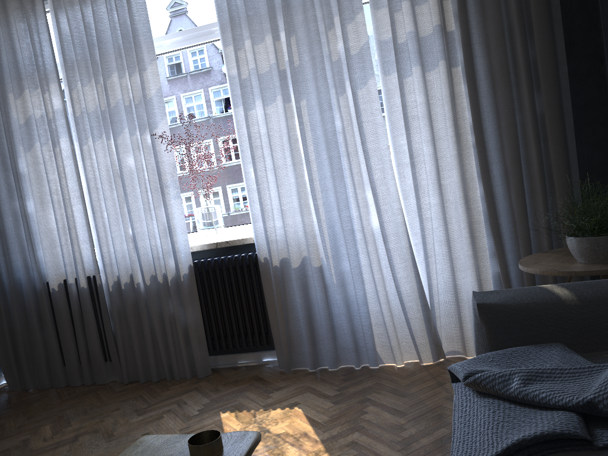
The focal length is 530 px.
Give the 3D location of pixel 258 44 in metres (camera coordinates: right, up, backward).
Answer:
(-0.26, 1.10, -3.01)

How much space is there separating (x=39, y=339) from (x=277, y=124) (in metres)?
2.24

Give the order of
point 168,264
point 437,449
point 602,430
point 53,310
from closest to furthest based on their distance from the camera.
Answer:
point 602,430, point 437,449, point 168,264, point 53,310

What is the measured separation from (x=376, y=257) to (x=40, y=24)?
2.62 metres

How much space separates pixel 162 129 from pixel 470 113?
5.95 ft

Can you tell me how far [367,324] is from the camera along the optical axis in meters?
3.01

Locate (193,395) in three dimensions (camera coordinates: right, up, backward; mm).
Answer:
(-647, -927, -3074)

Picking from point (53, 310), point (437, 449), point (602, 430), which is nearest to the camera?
point (602, 430)

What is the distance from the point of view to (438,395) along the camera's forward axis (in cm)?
252

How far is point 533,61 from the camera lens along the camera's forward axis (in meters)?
2.74

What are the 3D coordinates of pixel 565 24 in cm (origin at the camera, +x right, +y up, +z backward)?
(140, 114, -283)

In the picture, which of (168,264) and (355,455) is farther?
(168,264)

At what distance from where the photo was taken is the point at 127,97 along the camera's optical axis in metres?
3.23

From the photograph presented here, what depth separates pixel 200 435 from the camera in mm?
1146

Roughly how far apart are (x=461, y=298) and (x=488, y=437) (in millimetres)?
1667

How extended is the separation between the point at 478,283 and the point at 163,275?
191cm

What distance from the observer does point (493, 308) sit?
5.87 ft

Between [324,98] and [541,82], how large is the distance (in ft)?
3.70

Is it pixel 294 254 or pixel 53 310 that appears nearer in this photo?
pixel 294 254

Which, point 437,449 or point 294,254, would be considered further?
point 294,254

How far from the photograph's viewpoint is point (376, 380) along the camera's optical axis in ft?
9.31

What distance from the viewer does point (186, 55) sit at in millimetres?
3567

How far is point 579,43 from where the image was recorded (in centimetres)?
282
